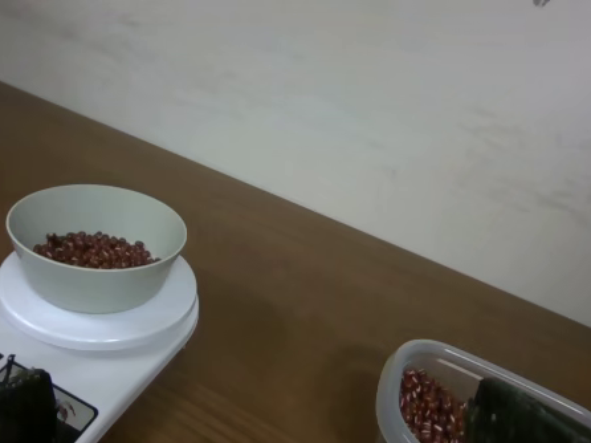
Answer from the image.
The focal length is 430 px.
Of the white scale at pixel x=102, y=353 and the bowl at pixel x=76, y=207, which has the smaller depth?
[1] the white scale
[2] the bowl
[1]
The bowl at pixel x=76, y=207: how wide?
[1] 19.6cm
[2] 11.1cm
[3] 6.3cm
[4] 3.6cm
[2]
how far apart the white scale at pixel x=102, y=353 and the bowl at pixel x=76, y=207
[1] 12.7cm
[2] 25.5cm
[1]
